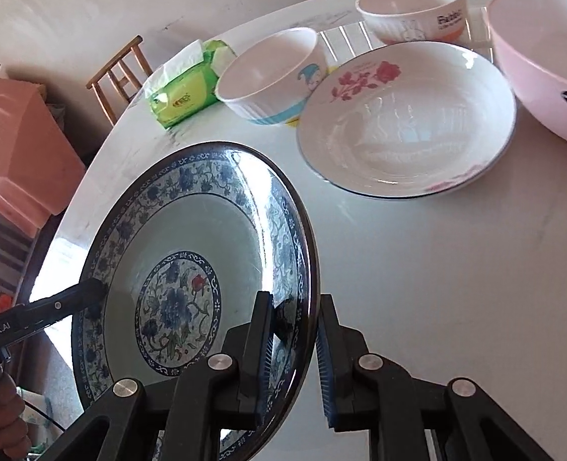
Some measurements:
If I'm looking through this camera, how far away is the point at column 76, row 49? ~131.1 centimeters
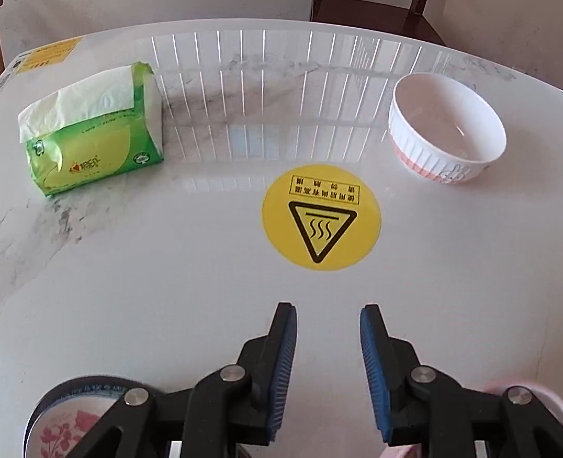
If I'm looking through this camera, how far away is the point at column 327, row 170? ~28.3 centimeters
